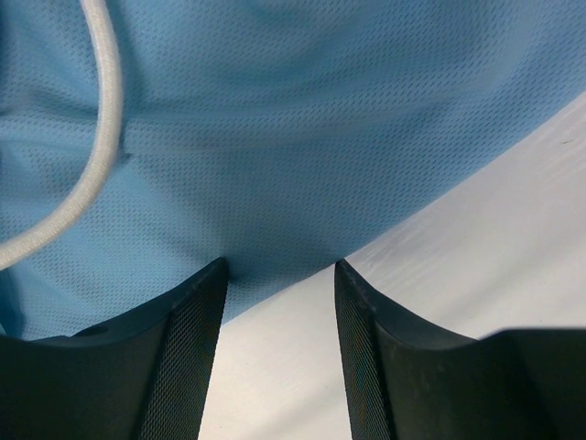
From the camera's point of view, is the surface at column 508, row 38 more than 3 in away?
Yes.
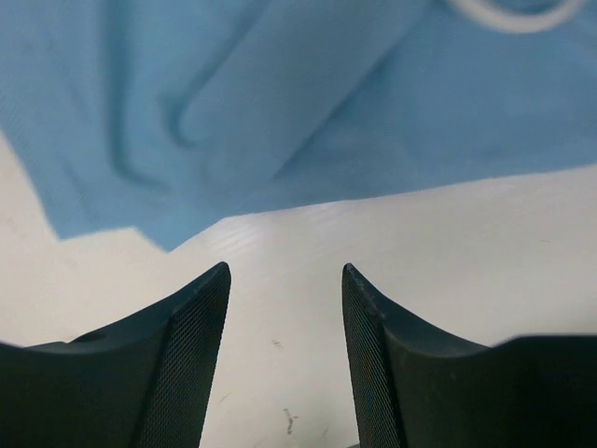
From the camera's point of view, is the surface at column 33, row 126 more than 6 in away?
Yes.
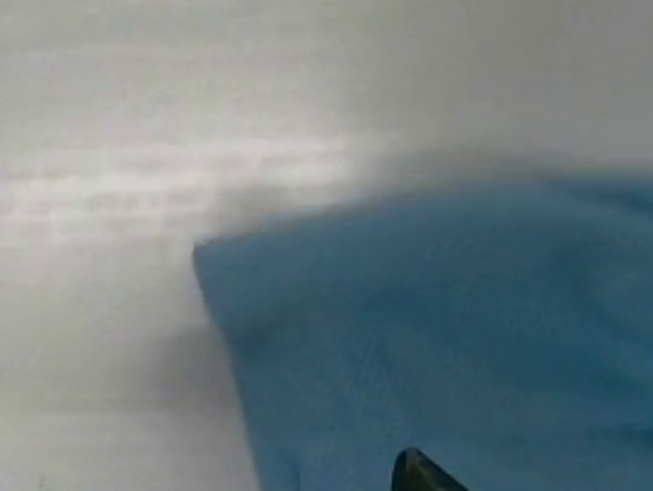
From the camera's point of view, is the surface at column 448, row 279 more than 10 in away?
No.
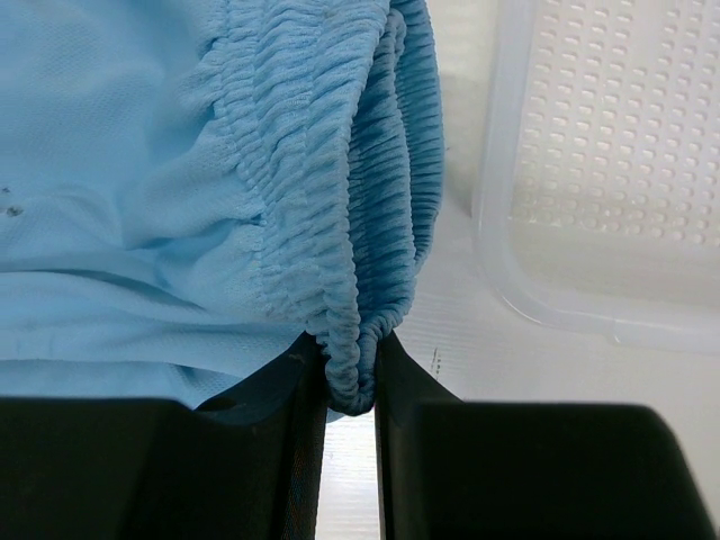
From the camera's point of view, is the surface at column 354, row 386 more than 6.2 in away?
No.
